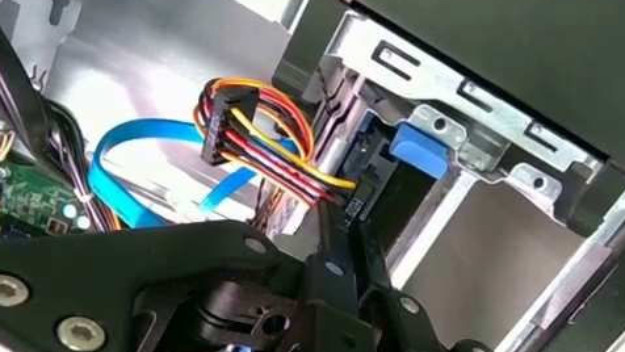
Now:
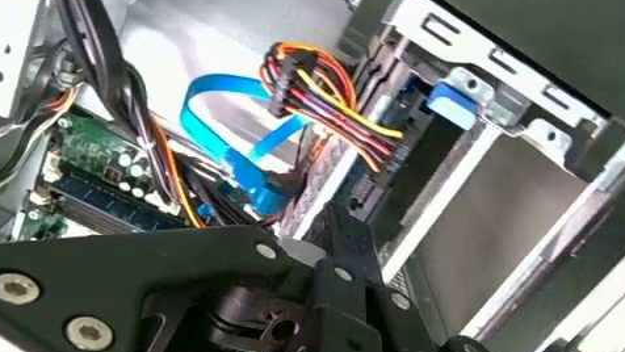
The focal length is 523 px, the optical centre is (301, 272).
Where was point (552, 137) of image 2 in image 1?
[538, 183]
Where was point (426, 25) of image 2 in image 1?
[378, 56]
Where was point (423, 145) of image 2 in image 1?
[386, 197]
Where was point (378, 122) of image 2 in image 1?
[334, 171]
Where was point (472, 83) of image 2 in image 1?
[439, 122]
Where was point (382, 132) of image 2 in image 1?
[334, 182]
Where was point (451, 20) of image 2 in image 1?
[408, 49]
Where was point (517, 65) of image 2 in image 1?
[493, 100]
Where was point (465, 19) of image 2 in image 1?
[426, 47]
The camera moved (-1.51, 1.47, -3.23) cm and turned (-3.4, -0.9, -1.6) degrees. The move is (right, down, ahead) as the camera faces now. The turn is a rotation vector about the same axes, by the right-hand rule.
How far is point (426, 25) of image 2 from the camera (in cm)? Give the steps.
Match in image 1: (378, 56)
Lens distortion: small
Without the rotation = (378, 56) rotated by (3.4, 0.9, 1.6) degrees = (395, 21)
Parallax in x = 395 - 426 = -31 px
Pixels from centre = 395 - 301 = 94 px
Depth = (focal length × move right - pixels from centre × move ahead) / parallax = (523 × (-1.51) - 94 × (-3.23)) / (-31) = (-789.73 - (-303.62)) / (-31) = -486.11 / (-31) = 15.7 cm
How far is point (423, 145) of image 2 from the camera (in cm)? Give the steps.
Match in image 1: (386, 197)
Lens distortion: small
Without the rotation = (386, 197) rotated by (3.4, 0.9, 1.6) degrees = (398, 167)
Parallax in x = 398 - 423 = -25 px
Pixels from centre = 398 - 301 = 97 px
Depth = (focal length × move right - pixels from centre × move ahead) / parallax = (523 × (-1.51) - 97 × (-3.23)) / (-25) = (-789.73 - (-313.31)) / (-25) = -476.42 / (-25) = 19.1 cm
